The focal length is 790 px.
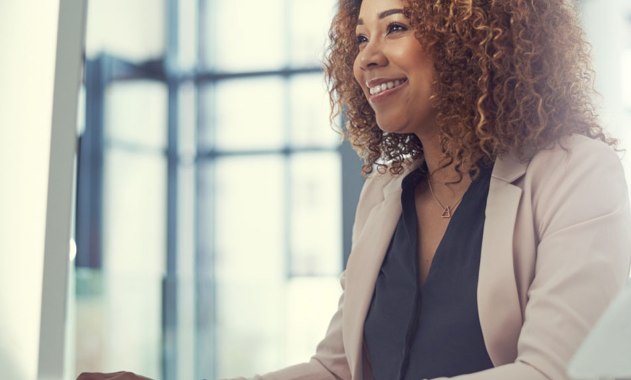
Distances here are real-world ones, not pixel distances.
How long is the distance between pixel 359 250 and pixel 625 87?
14.8 ft

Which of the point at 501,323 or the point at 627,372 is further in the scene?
the point at 501,323

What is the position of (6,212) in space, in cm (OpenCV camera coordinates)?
(-26, 2, 66)

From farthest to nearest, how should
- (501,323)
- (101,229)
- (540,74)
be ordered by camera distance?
(101,229) > (540,74) > (501,323)

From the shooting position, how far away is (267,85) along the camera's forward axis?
21.4 ft

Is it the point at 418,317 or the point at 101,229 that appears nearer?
the point at 418,317

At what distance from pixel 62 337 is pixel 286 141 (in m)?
5.76

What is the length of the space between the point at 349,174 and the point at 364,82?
348 cm

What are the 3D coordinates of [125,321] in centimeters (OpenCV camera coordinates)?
(-144, 100, 603)

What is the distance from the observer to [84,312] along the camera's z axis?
5603 mm

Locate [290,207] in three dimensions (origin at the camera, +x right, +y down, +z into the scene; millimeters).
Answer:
(-197, 136, 6324)

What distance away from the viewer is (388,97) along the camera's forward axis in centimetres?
161

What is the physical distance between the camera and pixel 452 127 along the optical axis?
4.97 feet

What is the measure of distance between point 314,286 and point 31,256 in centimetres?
567

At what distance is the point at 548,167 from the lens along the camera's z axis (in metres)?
1.31

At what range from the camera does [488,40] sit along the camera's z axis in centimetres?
151

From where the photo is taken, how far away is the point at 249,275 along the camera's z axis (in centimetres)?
644

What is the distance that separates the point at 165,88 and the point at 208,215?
3.72 feet

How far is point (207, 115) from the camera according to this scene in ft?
22.0

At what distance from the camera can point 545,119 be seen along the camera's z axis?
4.64 feet

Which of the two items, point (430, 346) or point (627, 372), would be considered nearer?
point (627, 372)

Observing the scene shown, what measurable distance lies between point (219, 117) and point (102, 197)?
4.27 feet

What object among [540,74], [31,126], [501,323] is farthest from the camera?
[540,74]
